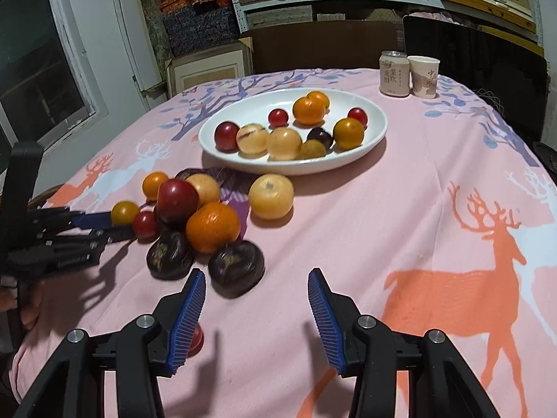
[request] If they were exactly equal in size, which would fill more of the frame: the paper cup or the dark fruit located at (x=235, y=267)?
[reply] the dark fruit
[request] Would choosing the dark fruit located at (x=235, y=267) be an error if the request was for whichever of the dark fruit located at (x=235, y=267) and the paper cup is further left in the image?
[reply] no
[request] In which direction, leftward or rightward from the camera, would a sideways sweep of the paper cup bring it into contact with the dark fruit located at (x=235, y=267)?
[reply] leftward
